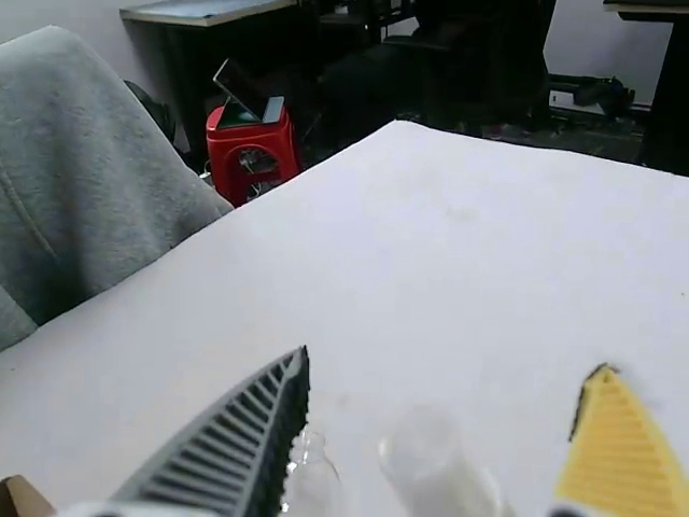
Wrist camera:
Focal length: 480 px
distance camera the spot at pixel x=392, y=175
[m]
approx. 0.463 metres
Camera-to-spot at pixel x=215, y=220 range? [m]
approx. 0.461 metres
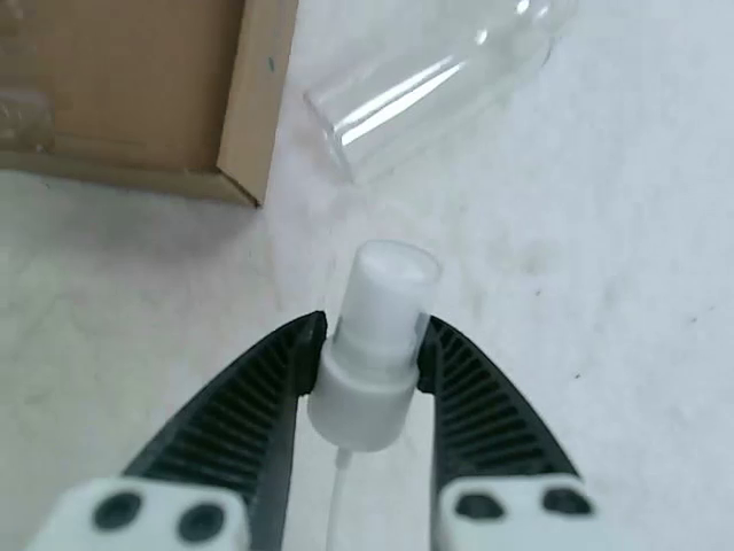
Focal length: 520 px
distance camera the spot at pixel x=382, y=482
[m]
approx. 0.215 metres
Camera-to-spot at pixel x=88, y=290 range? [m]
approx. 0.219 metres
